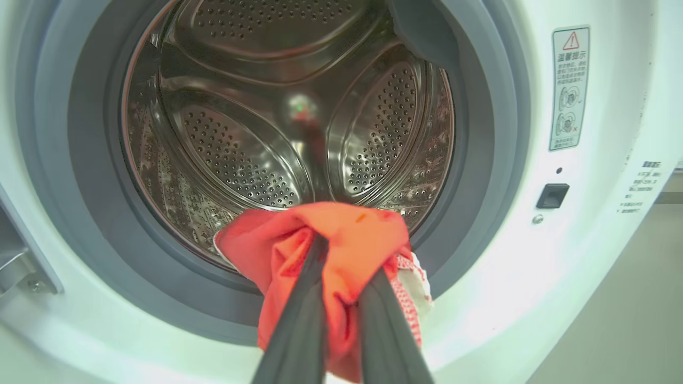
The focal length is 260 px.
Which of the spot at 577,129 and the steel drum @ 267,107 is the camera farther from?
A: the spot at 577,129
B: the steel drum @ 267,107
B
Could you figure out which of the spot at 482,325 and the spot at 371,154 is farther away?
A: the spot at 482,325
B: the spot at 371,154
B
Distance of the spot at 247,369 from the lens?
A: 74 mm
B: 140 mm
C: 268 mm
C
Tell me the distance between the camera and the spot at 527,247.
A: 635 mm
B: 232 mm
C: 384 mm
B
